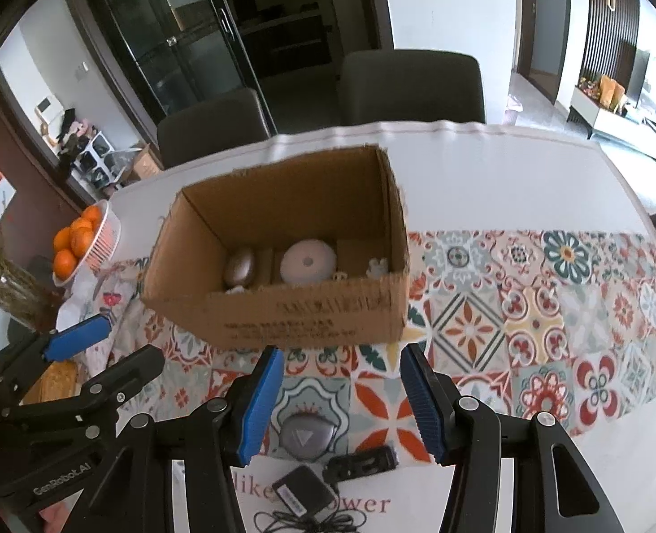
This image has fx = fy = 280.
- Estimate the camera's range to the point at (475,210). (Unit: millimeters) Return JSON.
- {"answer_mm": 366}
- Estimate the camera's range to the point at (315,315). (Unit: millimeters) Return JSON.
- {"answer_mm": 217}
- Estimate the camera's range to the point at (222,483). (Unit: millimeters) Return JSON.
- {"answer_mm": 49}
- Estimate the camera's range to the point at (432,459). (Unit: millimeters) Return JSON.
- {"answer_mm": 221}
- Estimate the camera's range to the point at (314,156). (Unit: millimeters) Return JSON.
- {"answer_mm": 261}
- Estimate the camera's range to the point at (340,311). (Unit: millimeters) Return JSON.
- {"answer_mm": 211}
